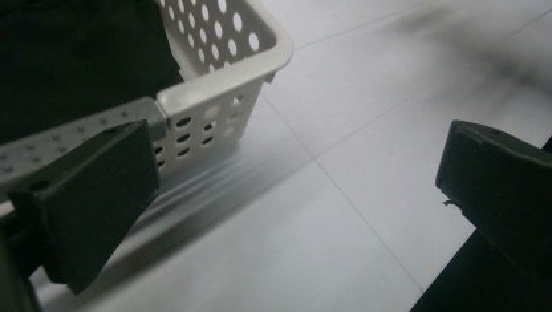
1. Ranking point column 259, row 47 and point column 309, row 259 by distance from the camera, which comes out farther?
The more distant is point column 309, row 259.
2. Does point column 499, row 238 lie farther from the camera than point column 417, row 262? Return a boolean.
False
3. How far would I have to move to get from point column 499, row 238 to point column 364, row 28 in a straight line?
About 27.5 cm, straight-line.
